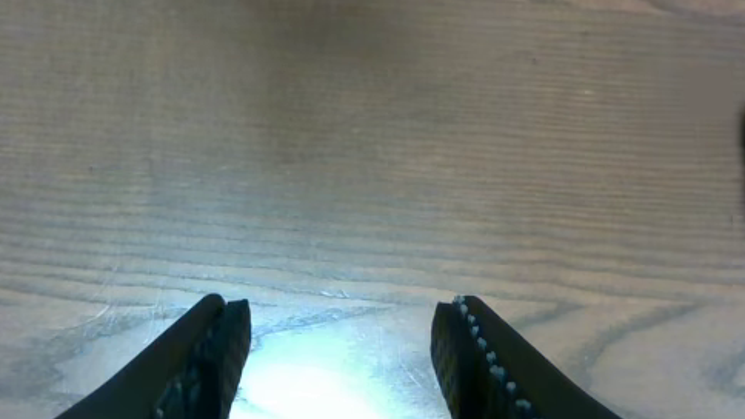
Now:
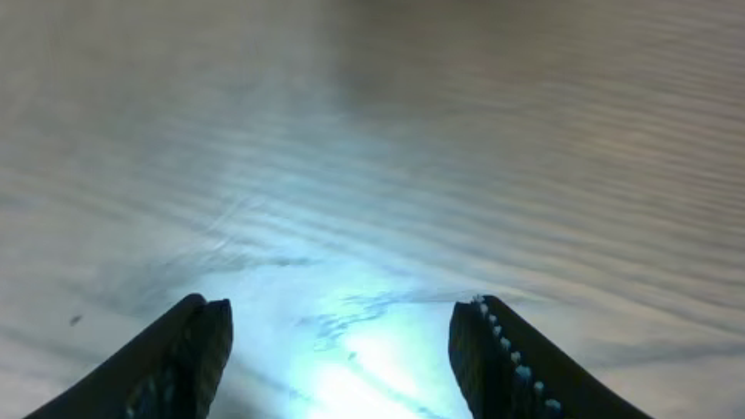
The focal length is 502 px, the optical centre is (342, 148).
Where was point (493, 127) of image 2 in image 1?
[323, 168]
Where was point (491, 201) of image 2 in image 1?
[333, 229]
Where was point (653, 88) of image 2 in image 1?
[438, 121]
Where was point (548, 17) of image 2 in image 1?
[349, 79]
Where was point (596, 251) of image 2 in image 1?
[424, 256]
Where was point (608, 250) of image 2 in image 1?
[433, 253]
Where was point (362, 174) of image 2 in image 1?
[222, 225]
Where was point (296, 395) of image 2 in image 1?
out of view
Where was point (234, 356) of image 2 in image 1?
hidden
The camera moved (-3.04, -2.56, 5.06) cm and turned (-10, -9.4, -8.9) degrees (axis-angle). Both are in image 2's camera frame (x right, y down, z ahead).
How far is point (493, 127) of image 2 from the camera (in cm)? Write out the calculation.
In image 1: (323, 168)
Lens distortion: small
With the camera's turn undone = (323, 168) rotated by (10, 9.4, 8.9) degrees = (410, 83)
Disparity in x = 410 − 493 = -83 px
Pixels from centre = 410 − 342 = 68 px
Depth = (focal length × move right − pixels from centre × move ahead) ÷ disparity = (502 × (-3.04) − 68 × 5.06) ÷ (-83) = (-1526.08 − 344.08) ÷ (-83) = -1870.16 ÷ (-83) = 22.5 cm
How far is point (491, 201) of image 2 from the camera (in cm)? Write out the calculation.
In image 1: (333, 229)
Lens distortion: small
With the camera's turn undone = (333, 229) rotated by (10, 9.4, 8.9) degrees = (410, 145)
Disparity in x = 410 − 491 = -81 px
Pixels from centre = 410 − 342 = 68 px
Depth = (focal length × move right − pixels from centre × move ahead) ÷ disparity = (502 × (-3.04) − 68 × 5.06) ÷ (-81) = (-1526.08 − 344.08) ÷ (-81) = -1870.16 ÷ (-81) = 23.1 cm
